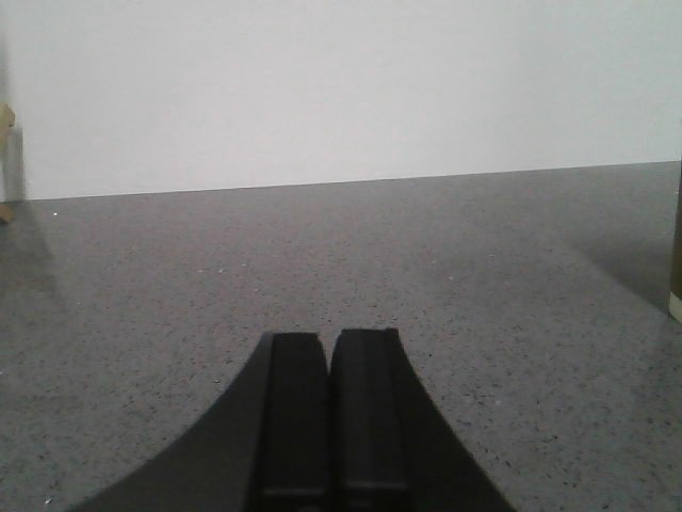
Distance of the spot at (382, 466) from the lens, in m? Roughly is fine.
The depth is 0.07 metres.
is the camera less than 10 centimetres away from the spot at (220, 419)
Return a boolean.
true
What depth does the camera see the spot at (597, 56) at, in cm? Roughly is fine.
Depth: 68 centimetres.
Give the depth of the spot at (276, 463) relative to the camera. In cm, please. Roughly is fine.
I'd say 7 centimetres.
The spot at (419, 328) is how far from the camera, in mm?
Roughly 365 millimetres.
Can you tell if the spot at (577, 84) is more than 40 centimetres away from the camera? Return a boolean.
true
